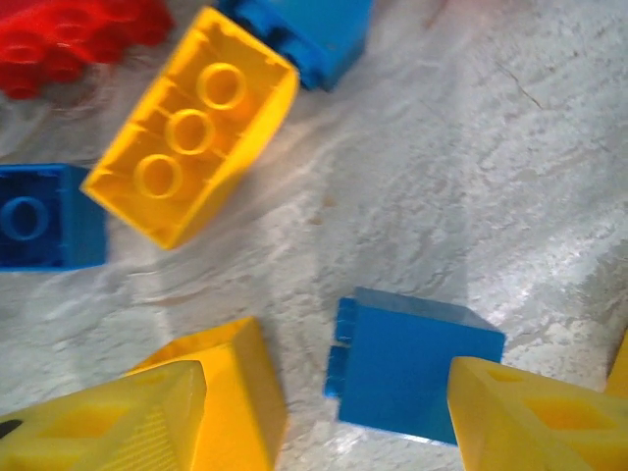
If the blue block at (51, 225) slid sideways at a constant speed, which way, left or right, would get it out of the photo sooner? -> Left
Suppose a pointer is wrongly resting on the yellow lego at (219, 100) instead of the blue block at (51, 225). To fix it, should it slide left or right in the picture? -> Left
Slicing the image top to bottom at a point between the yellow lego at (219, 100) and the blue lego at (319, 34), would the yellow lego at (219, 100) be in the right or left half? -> Left
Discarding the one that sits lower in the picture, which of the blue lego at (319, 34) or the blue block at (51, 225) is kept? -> The blue lego
